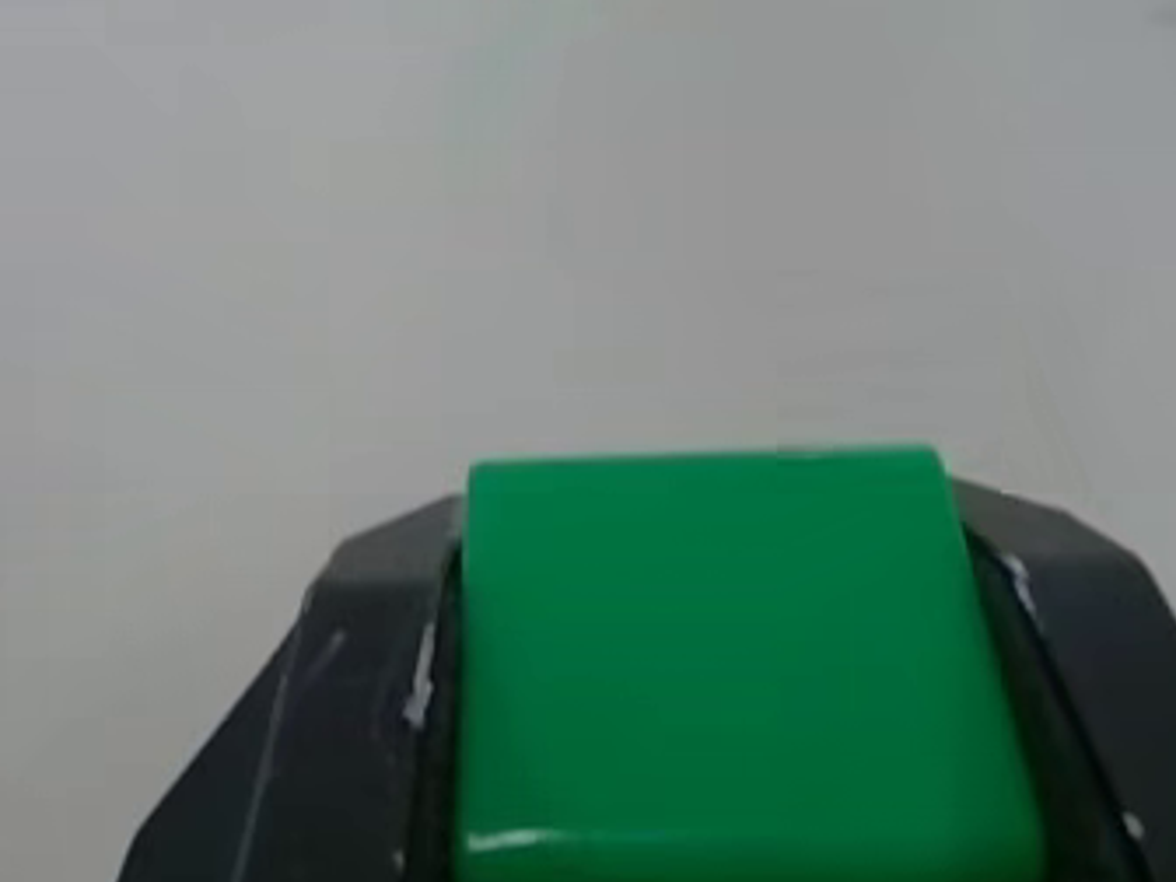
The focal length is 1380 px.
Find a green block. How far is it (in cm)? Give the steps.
Position in the image: (750, 838)
Edges: (460, 764), (1023, 764)
Apparent span = 1023 - 460 = 563 px
Physical span: about 2.8 cm
Depth = focal length * physical span / apparent span = 1380 * 2.8 / 563 = 6.9 cm
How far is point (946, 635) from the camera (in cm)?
7.2
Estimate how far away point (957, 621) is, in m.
0.07
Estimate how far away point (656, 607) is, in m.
0.07
